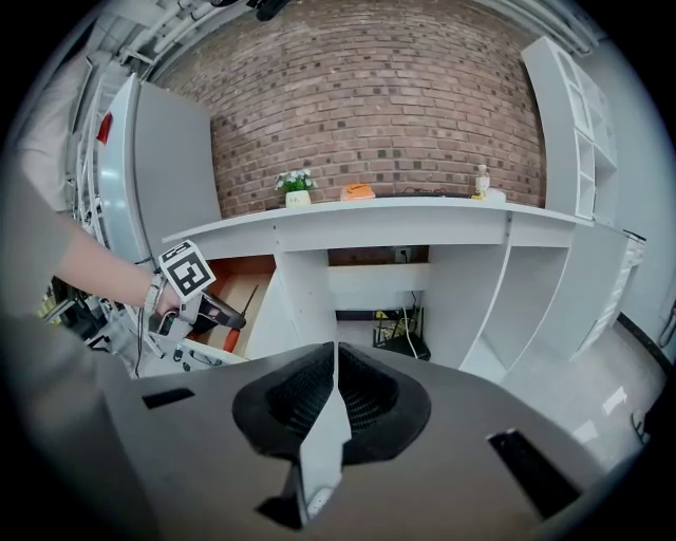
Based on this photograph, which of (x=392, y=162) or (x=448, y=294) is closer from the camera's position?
(x=448, y=294)

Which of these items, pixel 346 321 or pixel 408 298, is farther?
pixel 346 321

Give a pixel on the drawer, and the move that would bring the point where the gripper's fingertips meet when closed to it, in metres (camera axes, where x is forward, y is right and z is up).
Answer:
[241,288], offset (0.365, -0.306, -0.016)

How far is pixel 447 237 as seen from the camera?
28.6 centimetres

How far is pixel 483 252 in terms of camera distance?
0.337 metres

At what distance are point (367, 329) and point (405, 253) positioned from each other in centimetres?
50.6

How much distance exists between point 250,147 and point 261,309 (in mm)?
944

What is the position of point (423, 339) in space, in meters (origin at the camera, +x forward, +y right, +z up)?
(0.752, 0.449, -0.382)

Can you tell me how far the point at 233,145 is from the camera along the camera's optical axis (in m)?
0.720

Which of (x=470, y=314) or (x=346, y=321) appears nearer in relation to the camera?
(x=470, y=314)

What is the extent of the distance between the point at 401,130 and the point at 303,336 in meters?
0.986

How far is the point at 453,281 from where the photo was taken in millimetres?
498

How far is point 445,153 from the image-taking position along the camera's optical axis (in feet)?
2.057

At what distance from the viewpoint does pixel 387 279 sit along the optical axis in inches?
30.38

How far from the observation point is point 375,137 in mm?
653

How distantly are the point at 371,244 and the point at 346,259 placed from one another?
0.544 metres

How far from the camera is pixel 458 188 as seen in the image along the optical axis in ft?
2.245

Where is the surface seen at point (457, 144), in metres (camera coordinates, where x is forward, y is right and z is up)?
(0.592, 0.620, 0.640)

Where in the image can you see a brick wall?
(369, 106)
